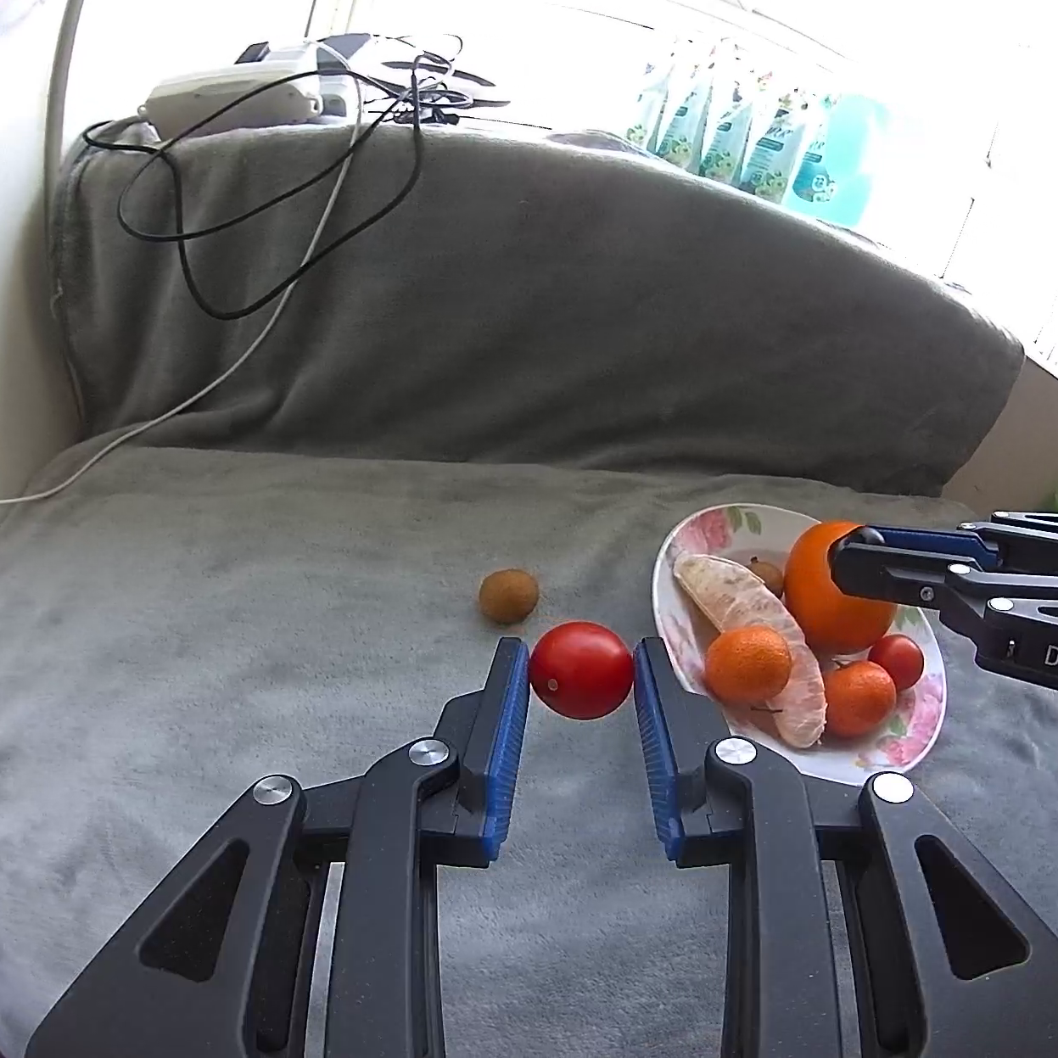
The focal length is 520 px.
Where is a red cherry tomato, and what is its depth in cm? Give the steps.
Position in the image: (580, 661)
Edges: (581, 621), (581, 719)
Apparent span = 719 − 621 = 98 px
Physical span ≈ 2.4 cm
Distance = focal length × physical span ÷ apparent span = 520 × 2.4 ÷ 98 = 12.7 cm
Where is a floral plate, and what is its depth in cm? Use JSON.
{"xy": [741, 531], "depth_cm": 29.6}
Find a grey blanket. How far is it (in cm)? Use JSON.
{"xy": [175, 630], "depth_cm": 18.1}
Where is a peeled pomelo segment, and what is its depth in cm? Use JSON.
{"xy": [730, 596], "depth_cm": 24.6}
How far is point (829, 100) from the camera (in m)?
0.483
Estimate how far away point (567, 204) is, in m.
0.254
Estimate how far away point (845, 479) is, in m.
0.434
